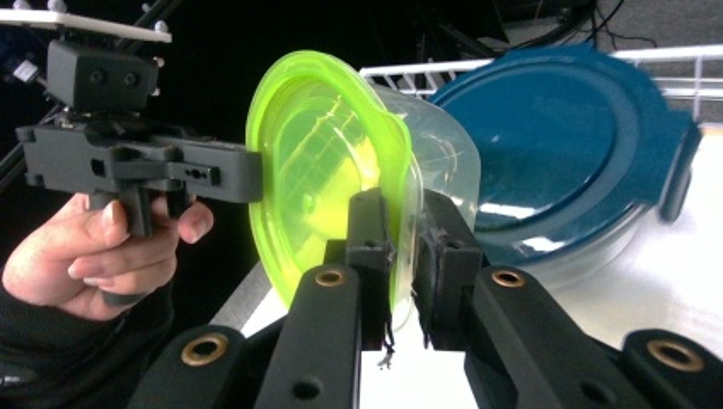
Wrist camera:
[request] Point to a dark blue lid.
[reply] column 565, row 138
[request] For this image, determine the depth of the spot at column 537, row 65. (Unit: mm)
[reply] approx. 221 mm
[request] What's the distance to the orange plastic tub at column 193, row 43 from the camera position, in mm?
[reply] no orange plastic tub visible
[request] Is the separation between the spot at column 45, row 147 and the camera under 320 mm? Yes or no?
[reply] yes
